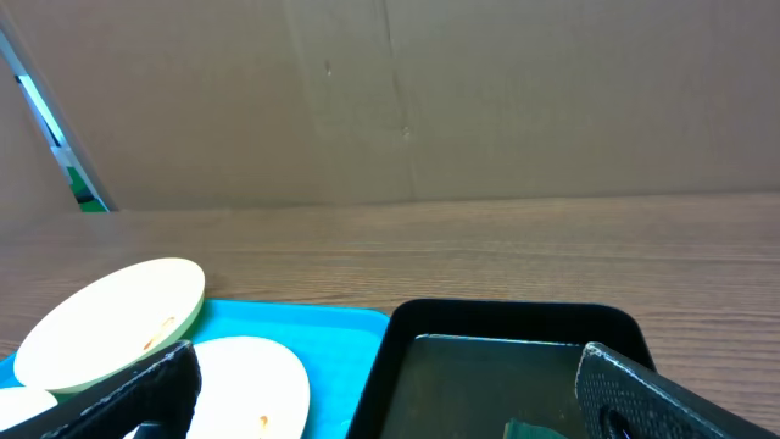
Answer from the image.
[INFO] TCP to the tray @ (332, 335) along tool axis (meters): 0.23
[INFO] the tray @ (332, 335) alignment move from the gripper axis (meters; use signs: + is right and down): (-0.05, 0.19)
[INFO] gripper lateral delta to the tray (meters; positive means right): -0.05
